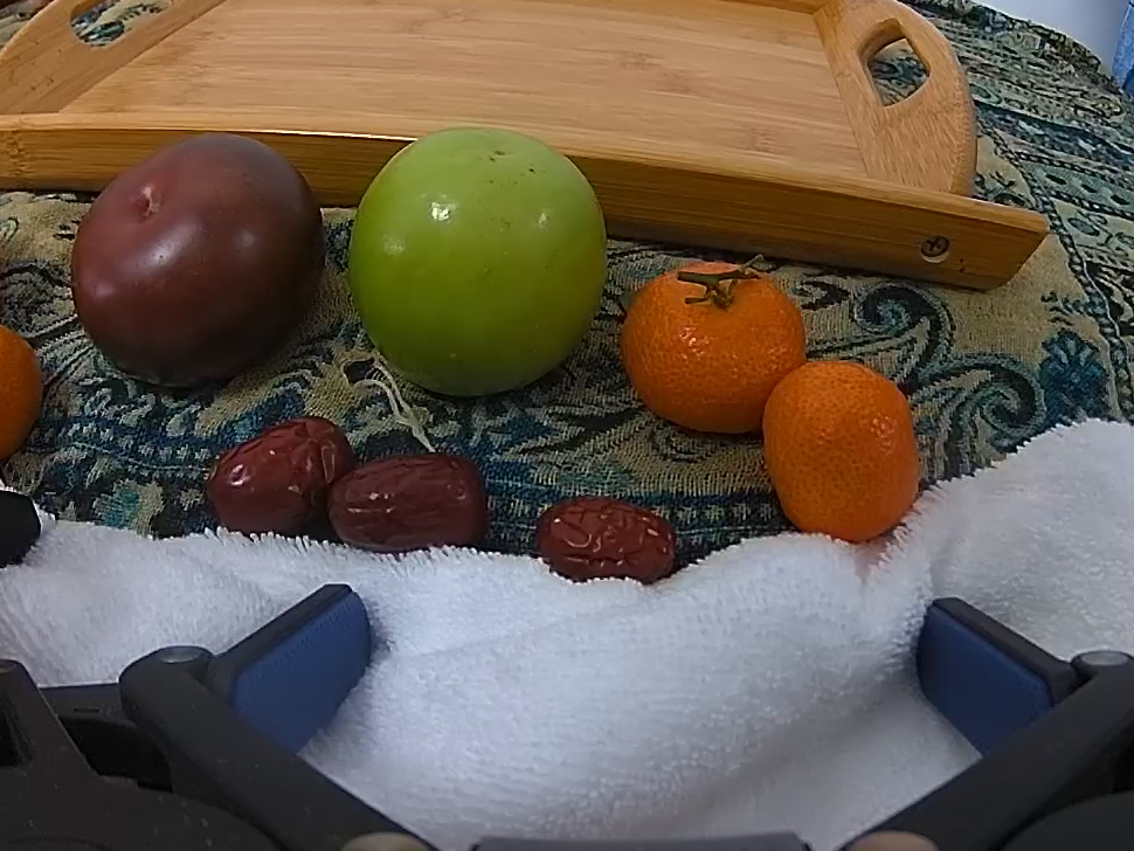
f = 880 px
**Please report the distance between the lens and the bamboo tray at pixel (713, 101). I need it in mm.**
Depth: 300 millimeters.

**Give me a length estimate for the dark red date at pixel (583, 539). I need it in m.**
Looks like 0.025 meters.

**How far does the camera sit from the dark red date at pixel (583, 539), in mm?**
156 millimeters, roughly.

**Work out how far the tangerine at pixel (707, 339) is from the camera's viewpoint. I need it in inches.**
Around 7.1 inches.

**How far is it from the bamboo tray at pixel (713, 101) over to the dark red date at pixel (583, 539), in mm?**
Estimated: 198 millimeters.

